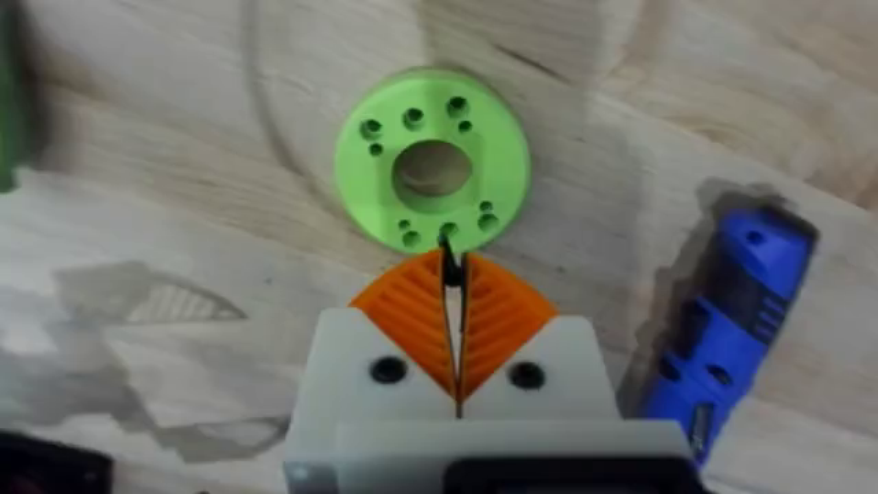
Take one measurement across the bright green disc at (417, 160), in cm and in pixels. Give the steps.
True size ≈ 8.4 cm
Endpoints: (336, 163), (528, 157)
Apparent size = sqrt((528 - 336)^2 + (163 - 157)^2) = 192 px
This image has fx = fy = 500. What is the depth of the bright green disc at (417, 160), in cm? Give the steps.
Distance from the camera = focal length * true size / apparent size = 500 * 8.4 / 192 = 21.9 cm
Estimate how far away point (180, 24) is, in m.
0.21
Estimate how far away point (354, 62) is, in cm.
21.6
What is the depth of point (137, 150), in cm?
24.0
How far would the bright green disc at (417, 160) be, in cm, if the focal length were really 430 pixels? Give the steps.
Distance from the camera = focal length * true size / apparent size = 430 * 8.4 / 192 = 18.8 cm
